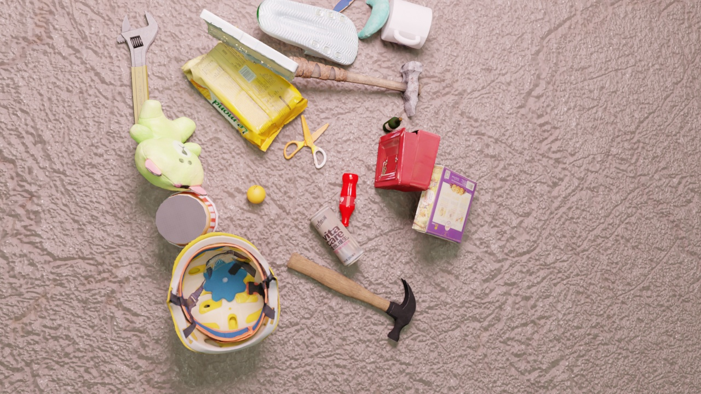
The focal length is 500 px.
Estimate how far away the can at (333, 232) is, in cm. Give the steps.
Endpoints: (317, 211), (356, 261)
True size ≈ 13.9 cm
Size in the image = √((356 - 317)² + (261 - 211)²) = 63 px
Distance = focal length · true size / size in the image = 500 · 13.9 / 63 = 110.3 cm
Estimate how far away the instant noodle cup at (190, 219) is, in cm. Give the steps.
Endpoints: (155, 218), (217, 218)
True size ≈ 12.6 cm
Size in the image = 217 - 155 = 62 px
Distance = focal length · true size / size in the image = 500 · 12.6 / 62 = 101.6 cm
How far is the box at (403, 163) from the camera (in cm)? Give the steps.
Endpoints: (376, 158), (436, 158)
True size ≈ 12.9 cm
Size in the image = 436 - 376 = 60 px
Distance = focal length · true size / size in the image = 500 · 12.9 / 60 = 107.5 cm
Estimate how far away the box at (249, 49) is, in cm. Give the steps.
Endpoints: (200, 15), (295, 72)
True size ≈ 21.6 cm
Size in the image = √((295 - 200)² + (72 - 15)²) = 111 px
Distance = focal length · true size / size in the image = 500 · 21.6 / 111 = 97.3 cm
